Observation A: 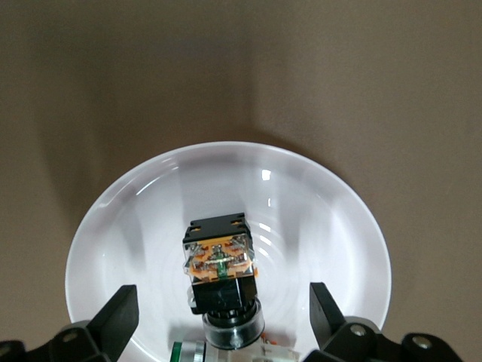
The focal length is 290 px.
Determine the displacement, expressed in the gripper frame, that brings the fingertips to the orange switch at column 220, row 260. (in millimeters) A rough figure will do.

Left: 1 mm, up: 22 mm, back: 14 mm.

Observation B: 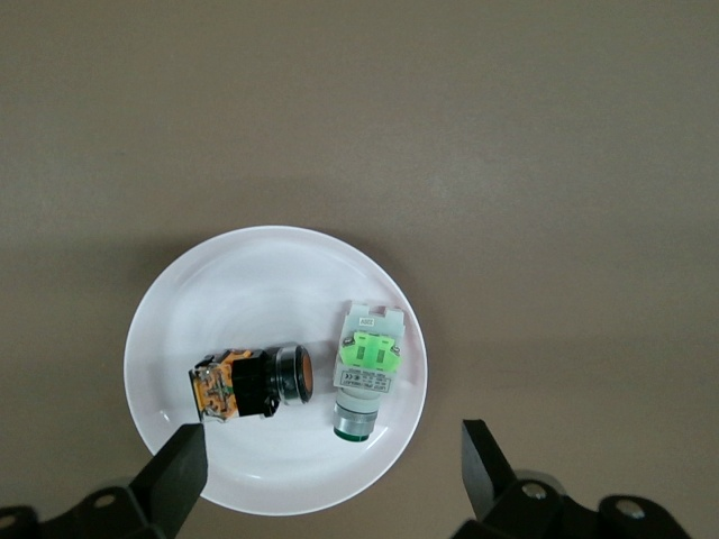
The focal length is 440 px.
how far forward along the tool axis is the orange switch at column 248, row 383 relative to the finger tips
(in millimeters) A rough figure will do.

About 87 mm.

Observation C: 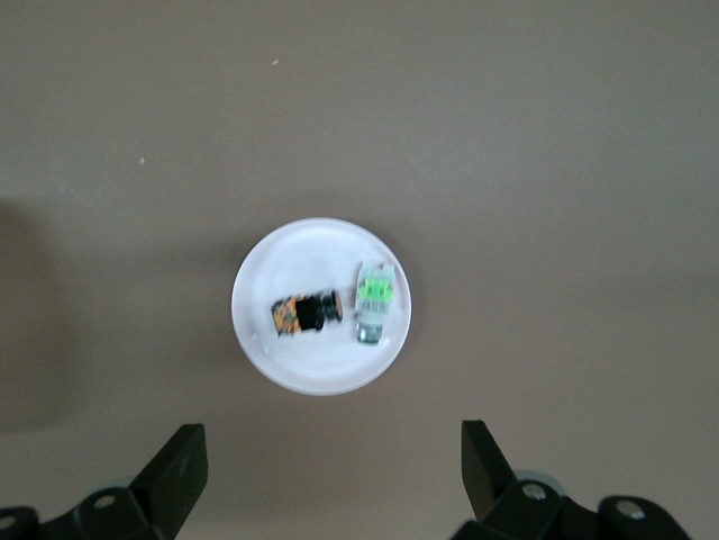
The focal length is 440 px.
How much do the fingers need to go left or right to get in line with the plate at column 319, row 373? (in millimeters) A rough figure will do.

Left: 32 mm.

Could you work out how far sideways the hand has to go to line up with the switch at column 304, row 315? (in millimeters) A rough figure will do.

Left: 44 mm.

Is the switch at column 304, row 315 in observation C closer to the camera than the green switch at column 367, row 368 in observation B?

No.

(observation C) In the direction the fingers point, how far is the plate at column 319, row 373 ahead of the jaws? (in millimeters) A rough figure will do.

About 299 mm.

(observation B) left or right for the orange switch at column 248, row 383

Left.

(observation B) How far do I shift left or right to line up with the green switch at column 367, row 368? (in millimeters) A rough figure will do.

Right: 15 mm.

